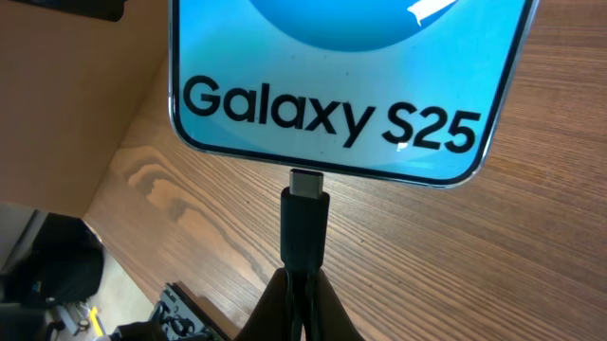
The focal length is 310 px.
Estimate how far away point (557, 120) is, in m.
0.320
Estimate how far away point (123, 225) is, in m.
0.644
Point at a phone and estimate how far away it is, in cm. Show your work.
Location: (351, 86)
Edges: (170, 93), (505, 93)
Span in pixels = 505 − 170 = 335 px
Real span ≈ 6.6 cm
Depth = focal length × real span ÷ span in pixels = 310 × 6.6 ÷ 335 = 6.1 cm
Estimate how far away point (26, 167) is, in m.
0.639
